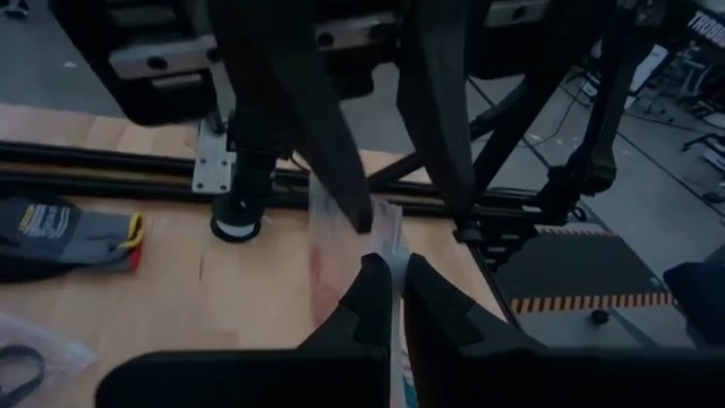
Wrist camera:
sensor-to-grey glove @ (68, 232) distance ... 40.0 cm
3D dist the grey glove @ (68, 232) to the spot at (515, 171) ... 242.8 cm
depth of the spot at (298, 274) ... 47.9 cm
range to the spot at (704, 159) ... 401.5 cm
